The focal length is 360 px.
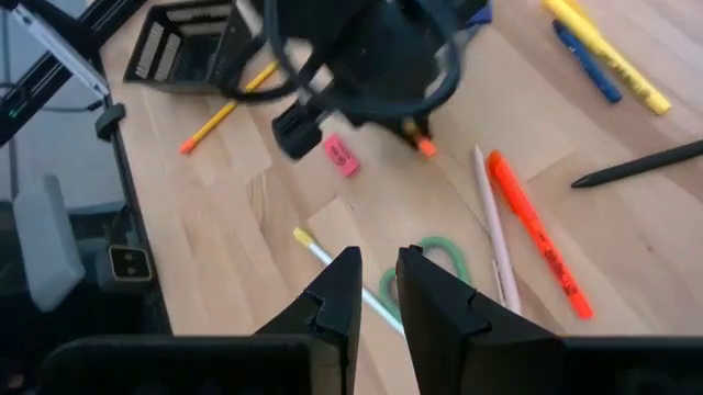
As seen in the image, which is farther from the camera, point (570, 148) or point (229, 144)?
point (229, 144)

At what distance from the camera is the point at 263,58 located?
0.435m

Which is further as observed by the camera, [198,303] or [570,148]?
[198,303]

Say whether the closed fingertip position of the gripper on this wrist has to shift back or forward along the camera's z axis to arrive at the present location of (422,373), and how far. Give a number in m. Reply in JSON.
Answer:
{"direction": "back", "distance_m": 0.027}

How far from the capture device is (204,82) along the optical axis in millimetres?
389

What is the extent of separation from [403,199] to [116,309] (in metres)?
0.366

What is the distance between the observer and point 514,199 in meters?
0.276

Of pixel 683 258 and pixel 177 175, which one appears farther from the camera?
pixel 177 175

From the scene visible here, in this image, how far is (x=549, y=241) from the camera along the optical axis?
10.28 inches

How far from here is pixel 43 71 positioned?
63.2cm

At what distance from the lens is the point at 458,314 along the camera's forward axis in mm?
66

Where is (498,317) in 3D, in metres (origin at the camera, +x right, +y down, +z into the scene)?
(0.027, 0.021, 0.064)

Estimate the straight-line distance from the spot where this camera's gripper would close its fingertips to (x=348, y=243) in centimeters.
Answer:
22.3

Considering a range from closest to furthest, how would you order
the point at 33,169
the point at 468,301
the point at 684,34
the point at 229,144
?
the point at 468,301
the point at 684,34
the point at 229,144
the point at 33,169

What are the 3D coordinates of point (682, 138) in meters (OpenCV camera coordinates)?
(0.234, -0.043, 0.248)

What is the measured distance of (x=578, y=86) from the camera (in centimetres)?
28.4

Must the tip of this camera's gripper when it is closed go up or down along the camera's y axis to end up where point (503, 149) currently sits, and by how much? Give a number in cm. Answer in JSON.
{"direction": "up", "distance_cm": 6.1}

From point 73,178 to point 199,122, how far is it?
0.253 metres

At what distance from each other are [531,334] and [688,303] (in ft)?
0.835

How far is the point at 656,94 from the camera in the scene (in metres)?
0.254

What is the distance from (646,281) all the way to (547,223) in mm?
69

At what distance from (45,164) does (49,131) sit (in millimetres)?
63

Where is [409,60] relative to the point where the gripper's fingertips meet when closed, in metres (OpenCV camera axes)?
(0.024, -0.097, 0.092)

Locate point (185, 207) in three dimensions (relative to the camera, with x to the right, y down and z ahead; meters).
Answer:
(-0.197, 0.009, 0.429)

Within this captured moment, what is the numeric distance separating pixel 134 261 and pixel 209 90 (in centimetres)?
21.6

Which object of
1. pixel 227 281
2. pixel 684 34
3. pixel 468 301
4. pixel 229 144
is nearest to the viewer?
pixel 468 301

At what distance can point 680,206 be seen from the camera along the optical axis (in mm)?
240
